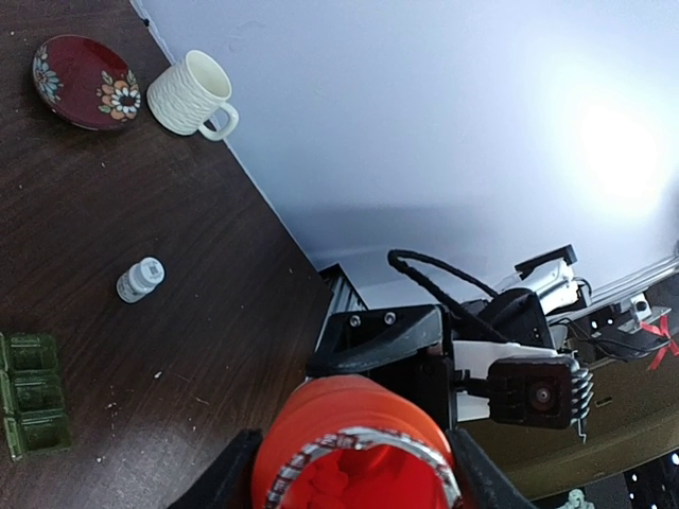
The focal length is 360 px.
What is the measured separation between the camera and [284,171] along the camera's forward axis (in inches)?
24.71

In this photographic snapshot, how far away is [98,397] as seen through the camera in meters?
0.235

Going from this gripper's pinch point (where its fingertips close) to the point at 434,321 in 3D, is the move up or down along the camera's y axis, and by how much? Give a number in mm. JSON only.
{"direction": "up", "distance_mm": 23}

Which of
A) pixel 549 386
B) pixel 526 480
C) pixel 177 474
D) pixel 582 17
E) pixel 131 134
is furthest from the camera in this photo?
pixel 526 480

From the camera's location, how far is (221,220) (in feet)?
1.546

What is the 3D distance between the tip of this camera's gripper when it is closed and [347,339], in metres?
0.105

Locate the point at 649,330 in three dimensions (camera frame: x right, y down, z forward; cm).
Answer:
(53.8, 11.6, 47.6)

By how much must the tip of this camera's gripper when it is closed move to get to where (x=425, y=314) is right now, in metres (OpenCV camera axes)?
(0.040, -0.027, 0.093)

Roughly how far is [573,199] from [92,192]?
28.69 inches

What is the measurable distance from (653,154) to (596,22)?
265mm

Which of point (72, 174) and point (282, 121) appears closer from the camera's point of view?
point (72, 174)

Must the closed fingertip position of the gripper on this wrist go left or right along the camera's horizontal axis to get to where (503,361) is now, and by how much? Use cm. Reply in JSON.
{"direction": "right", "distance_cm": 8.3}

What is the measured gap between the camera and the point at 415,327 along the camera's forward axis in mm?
177

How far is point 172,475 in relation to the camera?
261 mm

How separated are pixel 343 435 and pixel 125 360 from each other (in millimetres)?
291

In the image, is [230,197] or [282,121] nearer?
[230,197]

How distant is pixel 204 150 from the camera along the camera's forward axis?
0.492 m

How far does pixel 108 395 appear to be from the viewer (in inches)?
9.64

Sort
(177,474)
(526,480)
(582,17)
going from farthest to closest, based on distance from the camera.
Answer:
1. (526,480)
2. (582,17)
3. (177,474)

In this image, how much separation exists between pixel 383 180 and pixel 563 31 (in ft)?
1.358

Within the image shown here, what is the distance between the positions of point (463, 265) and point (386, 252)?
152 millimetres

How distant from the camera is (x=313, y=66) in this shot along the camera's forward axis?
52.5 cm

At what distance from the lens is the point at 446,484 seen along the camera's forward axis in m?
0.068

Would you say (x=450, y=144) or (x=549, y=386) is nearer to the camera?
(x=549, y=386)

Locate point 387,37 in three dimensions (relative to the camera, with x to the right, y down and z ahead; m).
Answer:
(0.061, -0.359, 0.483)

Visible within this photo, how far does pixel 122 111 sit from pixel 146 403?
338 mm

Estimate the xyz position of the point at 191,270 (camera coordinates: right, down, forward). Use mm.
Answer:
(-184, 6, 391)
